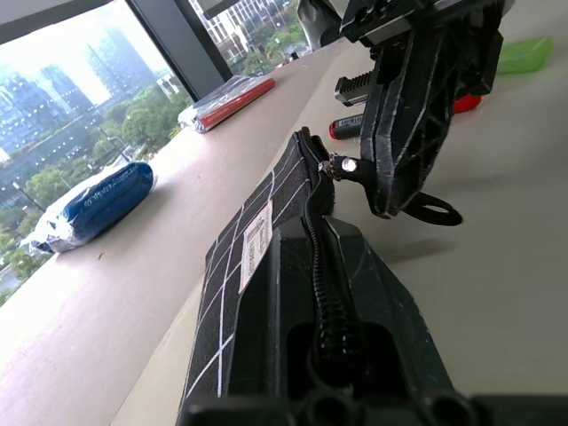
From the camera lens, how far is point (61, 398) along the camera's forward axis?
234 millimetres

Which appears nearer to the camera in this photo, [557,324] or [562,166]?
[557,324]

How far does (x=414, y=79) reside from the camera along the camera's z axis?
133 mm

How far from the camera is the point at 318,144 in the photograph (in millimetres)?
167

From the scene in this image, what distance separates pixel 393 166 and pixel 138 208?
1.305ft

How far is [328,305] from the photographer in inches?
2.59

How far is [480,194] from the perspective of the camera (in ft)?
0.624

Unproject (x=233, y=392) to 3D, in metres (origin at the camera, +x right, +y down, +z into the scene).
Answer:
(-0.008, 0.030, 0.060)

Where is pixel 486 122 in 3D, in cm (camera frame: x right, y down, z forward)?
(13.9, -6.4, 23.5)

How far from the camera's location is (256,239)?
0.161 metres

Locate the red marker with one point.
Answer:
(461, 105)

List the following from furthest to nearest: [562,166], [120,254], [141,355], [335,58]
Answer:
[335,58] → [120,254] → [141,355] → [562,166]

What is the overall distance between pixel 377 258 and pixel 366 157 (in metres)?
0.079

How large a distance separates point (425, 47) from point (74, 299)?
357 mm

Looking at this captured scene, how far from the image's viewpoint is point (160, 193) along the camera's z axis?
0.458 m

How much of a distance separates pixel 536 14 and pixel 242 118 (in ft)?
1.197

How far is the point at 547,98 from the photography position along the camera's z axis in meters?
0.222

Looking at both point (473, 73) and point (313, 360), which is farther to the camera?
point (473, 73)
